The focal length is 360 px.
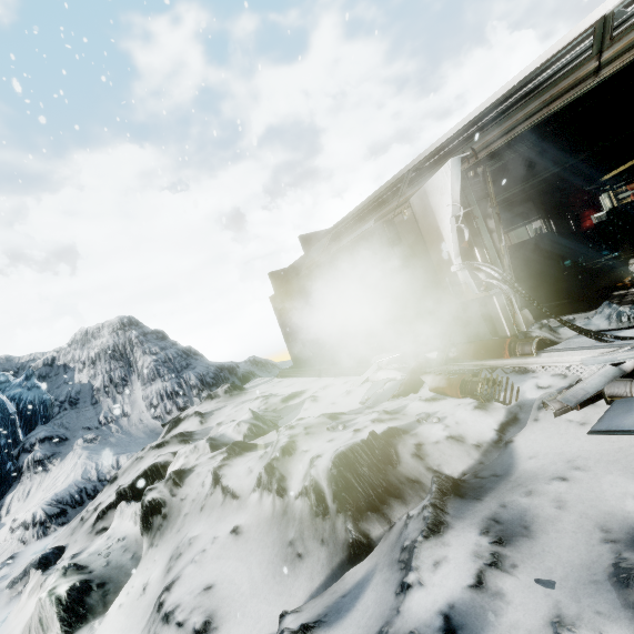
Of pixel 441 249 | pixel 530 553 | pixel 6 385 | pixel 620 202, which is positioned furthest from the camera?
pixel 6 385

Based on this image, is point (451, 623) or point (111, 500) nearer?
point (451, 623)

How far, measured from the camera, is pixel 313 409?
282 inches

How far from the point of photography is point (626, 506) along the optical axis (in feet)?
7.46

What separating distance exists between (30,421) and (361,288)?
12420 mm

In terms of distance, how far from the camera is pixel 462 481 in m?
3.00

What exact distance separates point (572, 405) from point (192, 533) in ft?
14.1

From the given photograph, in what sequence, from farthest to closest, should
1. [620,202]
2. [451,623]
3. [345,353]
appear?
[620,202] → [345,353] → [451,623]

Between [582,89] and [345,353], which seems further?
[345,353]

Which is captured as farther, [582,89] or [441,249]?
[441,249]

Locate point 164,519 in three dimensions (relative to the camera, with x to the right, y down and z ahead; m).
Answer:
(-2.15, 2.84, 5.05)

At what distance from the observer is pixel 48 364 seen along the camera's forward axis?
1587 centimetres

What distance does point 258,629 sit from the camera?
2.83 metres

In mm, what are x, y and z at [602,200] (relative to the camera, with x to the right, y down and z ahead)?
(8721, -3589, 10989)

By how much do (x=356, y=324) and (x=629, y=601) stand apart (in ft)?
24.4

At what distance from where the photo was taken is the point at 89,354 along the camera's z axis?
15141 millimetres

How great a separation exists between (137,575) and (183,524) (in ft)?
2.56

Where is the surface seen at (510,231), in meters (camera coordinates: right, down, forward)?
(7.29, -3.26, 13.53)

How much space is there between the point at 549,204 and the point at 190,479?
1406 centimetres

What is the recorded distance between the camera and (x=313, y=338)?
1119 cm

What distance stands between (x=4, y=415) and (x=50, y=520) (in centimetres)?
592

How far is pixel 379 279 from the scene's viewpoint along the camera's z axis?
25.0 feet

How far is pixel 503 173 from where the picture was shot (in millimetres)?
11246
